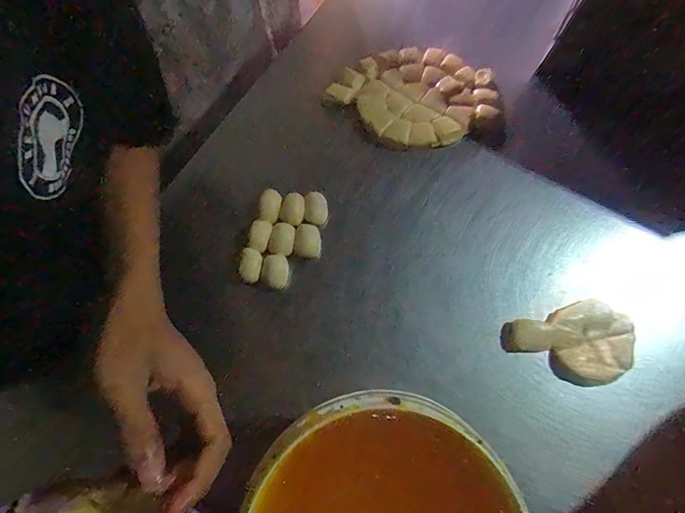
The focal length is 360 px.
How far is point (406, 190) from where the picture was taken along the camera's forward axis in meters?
0.550

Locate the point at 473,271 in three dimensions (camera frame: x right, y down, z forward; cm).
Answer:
(18.2, 2.0, 50.5)

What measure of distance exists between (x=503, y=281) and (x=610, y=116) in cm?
30.9

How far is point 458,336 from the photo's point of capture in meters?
0.472

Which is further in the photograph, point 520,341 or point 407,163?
point 407,163

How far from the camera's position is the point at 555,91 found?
1.847 ft

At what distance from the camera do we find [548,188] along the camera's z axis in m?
0.523

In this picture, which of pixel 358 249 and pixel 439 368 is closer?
pixel 439 368

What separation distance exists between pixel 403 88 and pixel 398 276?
0.297 metres

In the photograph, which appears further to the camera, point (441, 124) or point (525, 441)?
point (441, 124)

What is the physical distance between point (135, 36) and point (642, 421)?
2.398 ft

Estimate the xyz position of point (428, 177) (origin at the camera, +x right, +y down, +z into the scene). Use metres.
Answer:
(0.130, -0.120, 0.549)

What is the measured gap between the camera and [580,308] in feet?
1.544

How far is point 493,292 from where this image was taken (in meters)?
0.490

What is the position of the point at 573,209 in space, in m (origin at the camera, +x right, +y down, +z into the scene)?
(0.329, -0.067, 0.517)

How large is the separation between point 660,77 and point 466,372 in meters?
0.401

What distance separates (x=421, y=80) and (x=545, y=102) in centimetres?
21.6

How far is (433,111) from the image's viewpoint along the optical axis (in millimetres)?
553

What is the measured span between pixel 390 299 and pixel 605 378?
279 mm

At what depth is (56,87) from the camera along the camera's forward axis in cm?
24.8

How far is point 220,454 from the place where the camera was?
0.738 ft
